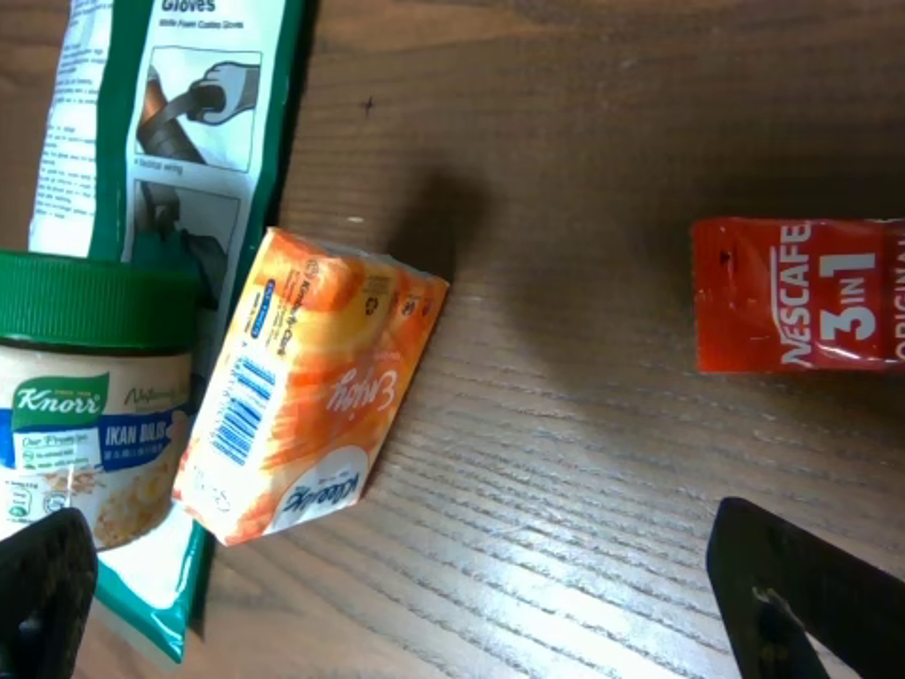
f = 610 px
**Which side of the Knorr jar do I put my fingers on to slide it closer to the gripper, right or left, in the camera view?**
left

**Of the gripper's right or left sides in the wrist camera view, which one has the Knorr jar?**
left

